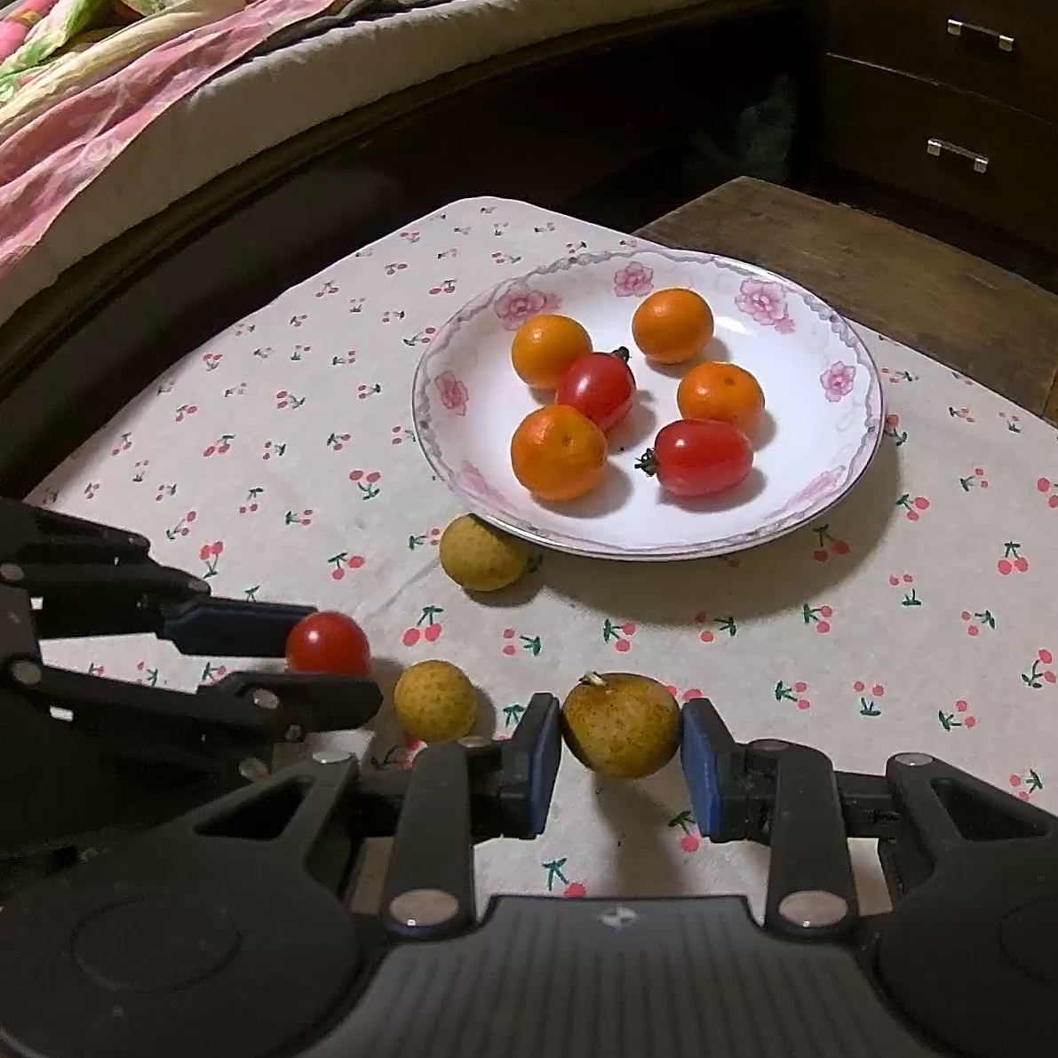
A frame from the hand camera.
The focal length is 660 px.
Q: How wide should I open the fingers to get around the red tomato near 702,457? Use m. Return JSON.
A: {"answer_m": 0.033}
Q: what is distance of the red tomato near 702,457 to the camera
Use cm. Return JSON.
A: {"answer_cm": 22.8}
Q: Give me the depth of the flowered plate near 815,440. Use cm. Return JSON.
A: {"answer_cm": 25.0}
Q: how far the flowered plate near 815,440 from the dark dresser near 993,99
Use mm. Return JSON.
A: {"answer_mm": 806}
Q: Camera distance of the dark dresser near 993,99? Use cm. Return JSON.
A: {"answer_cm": 62.3}
